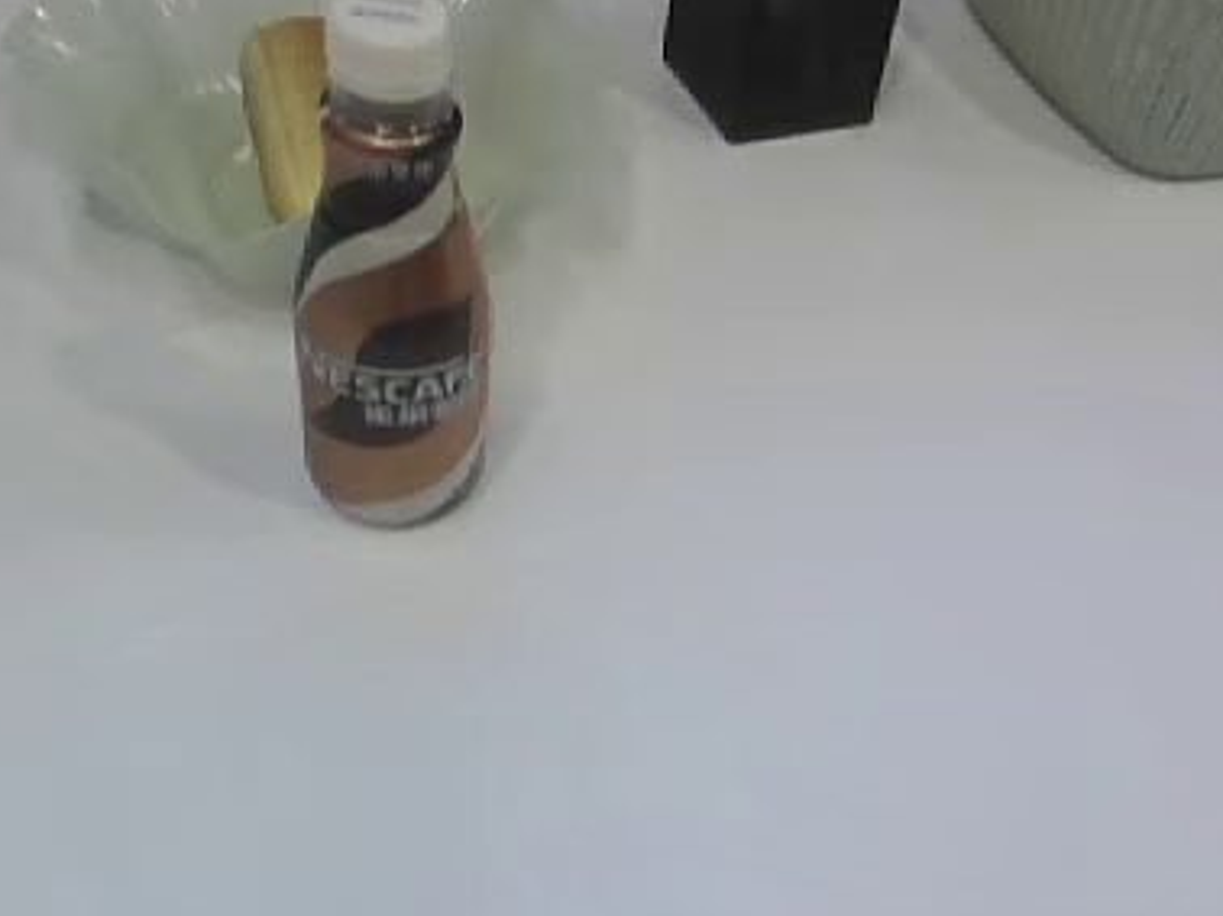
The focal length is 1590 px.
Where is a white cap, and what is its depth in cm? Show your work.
Position in the image: (389, 27)
Edge pixels: (328, 42), (448, 42)
Apparent size = 448 − 328 = 120 px
True size ≈ 3.0 cm
Distance = focal length × true size ÷ apparent size = 1590 × 3.0 ÷ 120 = 39.8 cm
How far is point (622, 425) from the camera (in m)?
0.559
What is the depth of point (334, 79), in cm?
41.3
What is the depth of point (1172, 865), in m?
0.470
